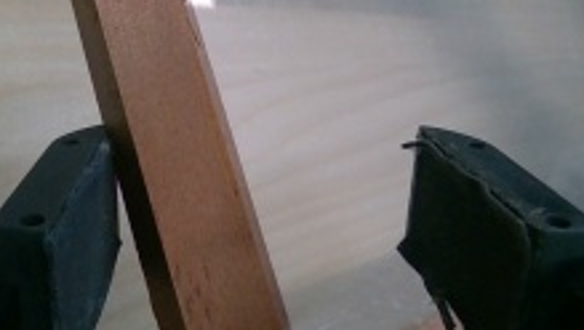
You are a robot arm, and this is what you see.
* **3D dist the point at <30, 163> to the point at <41, 296> (centimetres):** 8
* **3D distance between the point at <86, 286> and the point at <4, 83> (centimetres):** 8
* **measured depth of the point at <30, 163> (centimetres):** 14
* **the point at <116, 139> or the point at <4, 83> in front:** point at <116, 139>
* **distance camera to the point at <513, 283> (centimetres):** 8
